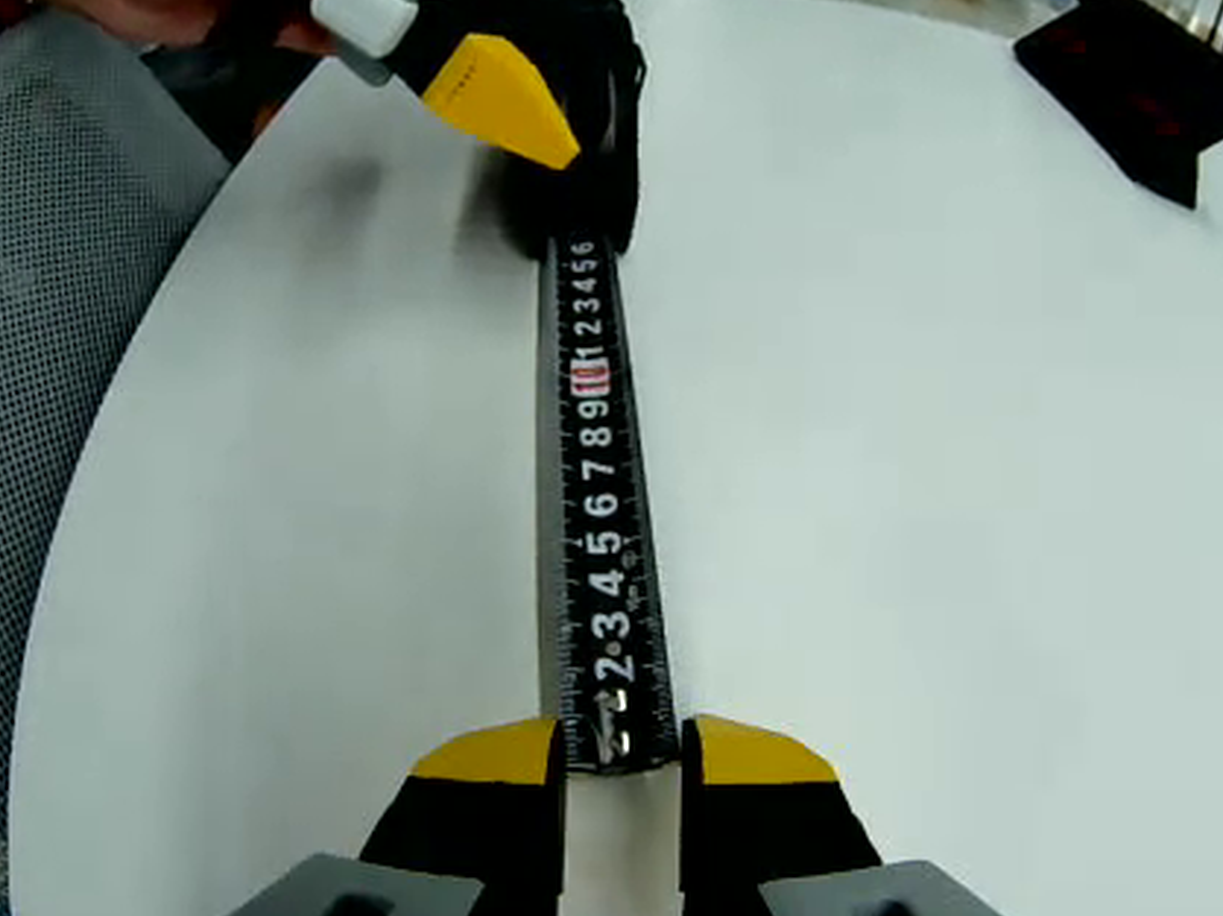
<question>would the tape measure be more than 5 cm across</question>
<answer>nope</answer>
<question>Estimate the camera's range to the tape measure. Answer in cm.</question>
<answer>Along the camera's viewing axis, the tape measure is 11.8 cm out.</answer>
